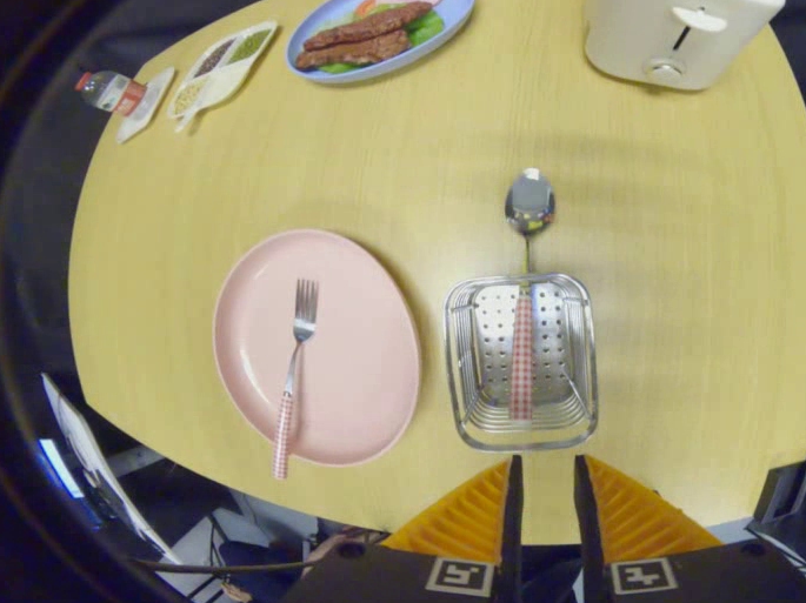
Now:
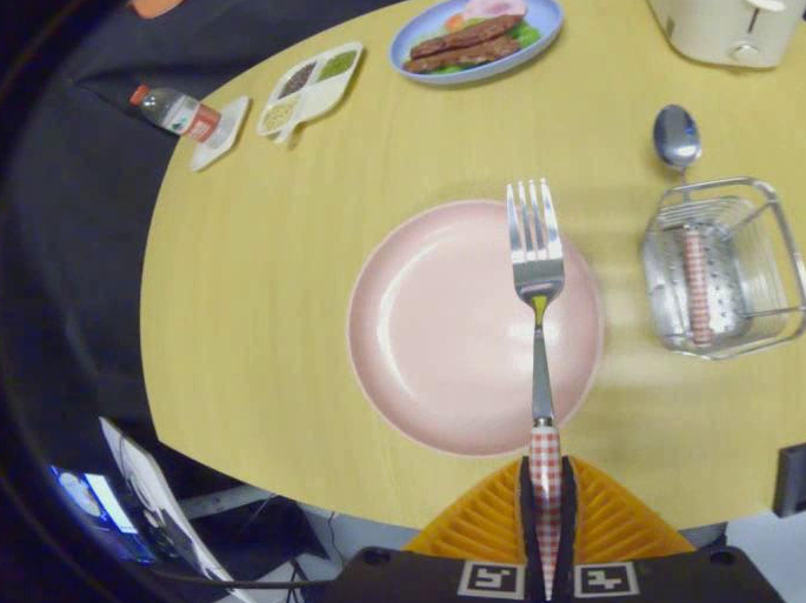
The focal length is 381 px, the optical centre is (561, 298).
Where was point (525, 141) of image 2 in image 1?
[385, 157]
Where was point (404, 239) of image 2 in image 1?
[260, 258]
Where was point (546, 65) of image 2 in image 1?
[435, 67]
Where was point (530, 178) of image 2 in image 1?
[379, 201]
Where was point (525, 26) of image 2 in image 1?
[431, 17]
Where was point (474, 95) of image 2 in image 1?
[354, 98]
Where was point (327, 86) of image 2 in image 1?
[232, 70]
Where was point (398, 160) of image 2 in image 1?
[272, 165]
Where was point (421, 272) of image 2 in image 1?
[274, 290]
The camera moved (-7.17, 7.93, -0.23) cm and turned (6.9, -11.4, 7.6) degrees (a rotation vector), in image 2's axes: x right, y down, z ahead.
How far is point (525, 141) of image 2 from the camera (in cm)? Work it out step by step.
Match in image 1: (385, 157)
Lens distortion: too large to triangulate
Estimated depth ≈ 31.6 cm
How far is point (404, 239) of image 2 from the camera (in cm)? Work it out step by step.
Match in image 1: (260, 258)
Lens distortion: too large to triangulate
Estimated depth ≈ 29.0 cm
